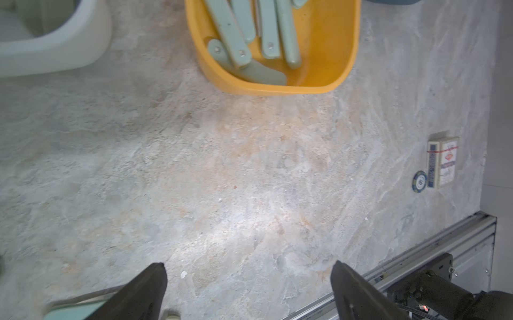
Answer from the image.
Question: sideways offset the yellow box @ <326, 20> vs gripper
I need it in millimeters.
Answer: It's 87 millimeters right.

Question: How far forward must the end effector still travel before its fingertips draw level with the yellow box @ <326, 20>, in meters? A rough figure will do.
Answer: The yellow box @ <326, 20>: 0.19 meters.

